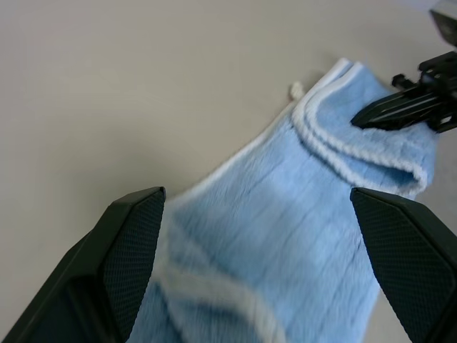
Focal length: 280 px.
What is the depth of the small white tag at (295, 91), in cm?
26.4
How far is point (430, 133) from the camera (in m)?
0.247
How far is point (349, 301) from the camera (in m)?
0.154
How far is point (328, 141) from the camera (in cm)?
21.3
